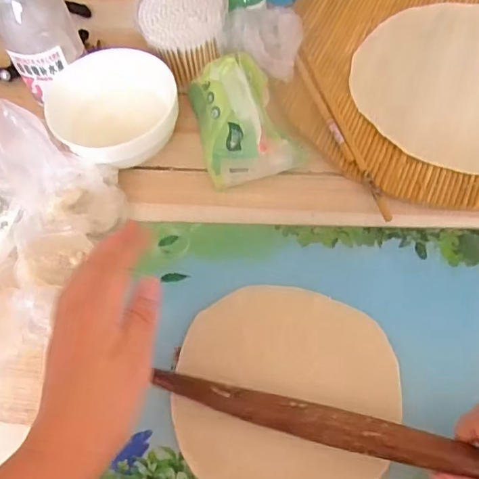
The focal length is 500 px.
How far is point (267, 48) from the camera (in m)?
0.490
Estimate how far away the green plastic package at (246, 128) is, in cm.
49.0
